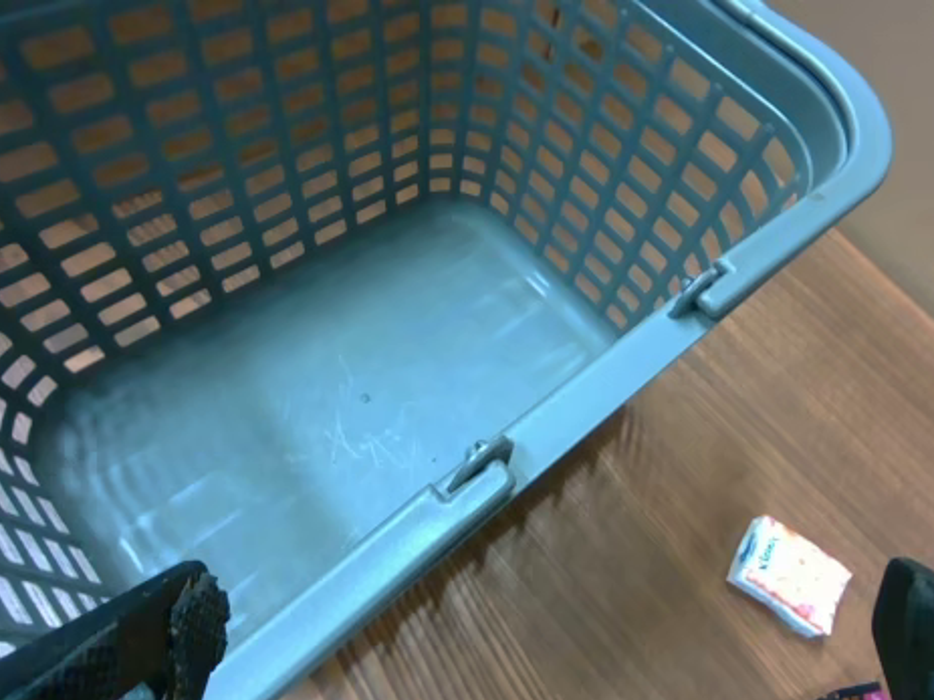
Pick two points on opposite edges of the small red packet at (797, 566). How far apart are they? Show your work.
True size ≈ 5.6 cm
Opposite edges: (769, 607), (814, 543)
Apparent size = √((814 - 769)² + (607 - 543)²) = 78 px
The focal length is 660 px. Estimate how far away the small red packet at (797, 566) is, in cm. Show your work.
Distance = focal length · true size / apparent size = 660 · 5.6 / 78 = 47.4 cm
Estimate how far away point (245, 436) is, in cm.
42.2
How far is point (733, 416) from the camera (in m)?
0.535
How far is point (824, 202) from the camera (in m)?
0.254
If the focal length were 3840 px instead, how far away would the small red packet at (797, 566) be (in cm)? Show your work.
Distance = focal length · true size / apparent size = 3840 · 5.6 / 78 = 275.7 cm
